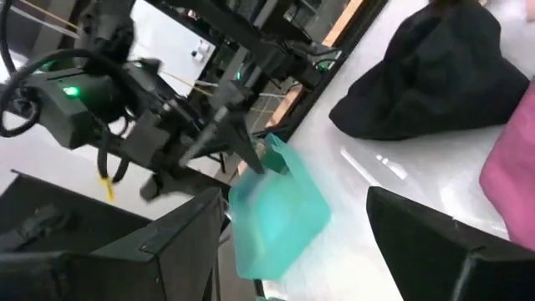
In image terms, is the pink cloth @ (x=507, y=174) left of the end effector? Answer yes or no. -> no
How far forward, along the gripper's axis, is the pink cloth @ (x=507, y=174) from the tips of the jaws? -> 0.117 m
